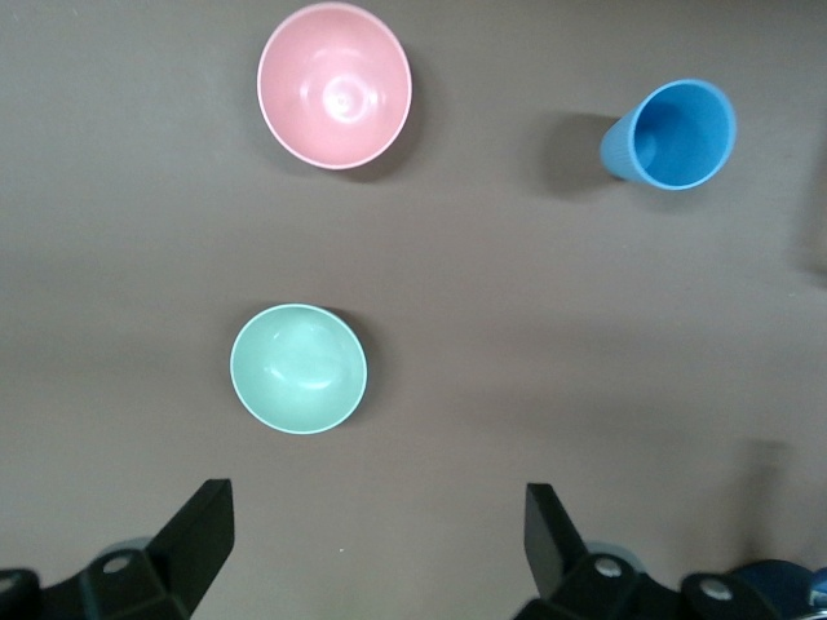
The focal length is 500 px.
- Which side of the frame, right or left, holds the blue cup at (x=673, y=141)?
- Right
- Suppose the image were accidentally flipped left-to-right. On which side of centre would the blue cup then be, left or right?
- Left
